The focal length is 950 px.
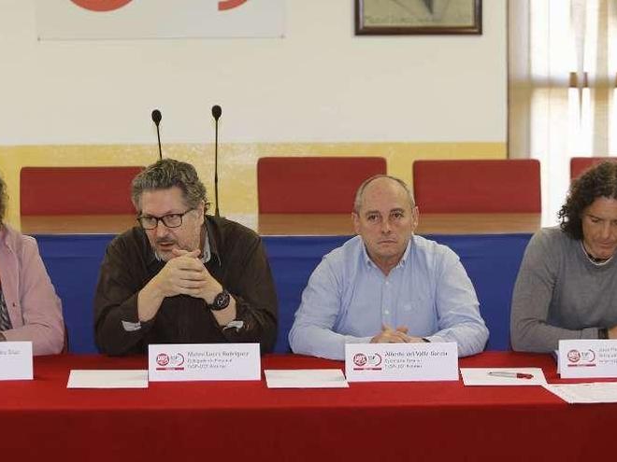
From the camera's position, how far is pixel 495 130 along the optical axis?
612 cm

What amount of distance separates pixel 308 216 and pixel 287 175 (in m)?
0.26

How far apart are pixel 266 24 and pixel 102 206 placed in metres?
2.16

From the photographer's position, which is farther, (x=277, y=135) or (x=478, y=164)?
(x=277, y=135)

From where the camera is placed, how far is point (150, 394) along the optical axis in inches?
73.1

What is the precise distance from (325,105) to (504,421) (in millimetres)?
4457

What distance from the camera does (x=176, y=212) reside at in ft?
7.76

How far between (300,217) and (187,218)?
1797 millimetres

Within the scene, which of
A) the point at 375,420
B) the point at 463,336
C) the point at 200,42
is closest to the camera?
the point at 375,420

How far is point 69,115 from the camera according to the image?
6045mm

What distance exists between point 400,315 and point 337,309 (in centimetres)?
17

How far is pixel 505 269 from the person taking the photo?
3518 mm

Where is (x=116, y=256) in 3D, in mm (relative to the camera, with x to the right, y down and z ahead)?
(-500, 66, 2470)

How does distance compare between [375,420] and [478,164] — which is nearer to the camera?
[375,420]

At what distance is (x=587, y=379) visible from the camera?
199 cm

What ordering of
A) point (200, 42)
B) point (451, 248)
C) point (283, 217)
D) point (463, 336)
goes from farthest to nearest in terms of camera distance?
point (200, 42) → point (283, 217) → point (451, 248) → point (463, 336)

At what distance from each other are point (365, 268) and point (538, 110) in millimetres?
3972

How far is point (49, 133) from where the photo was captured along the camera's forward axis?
19.9ft

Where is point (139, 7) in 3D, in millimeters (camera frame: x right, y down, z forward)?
(-1055, -1398, 5936)

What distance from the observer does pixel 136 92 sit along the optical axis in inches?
237

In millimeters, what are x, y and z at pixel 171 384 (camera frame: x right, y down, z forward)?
(-280, 314, 1945)

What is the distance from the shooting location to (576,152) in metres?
6.29
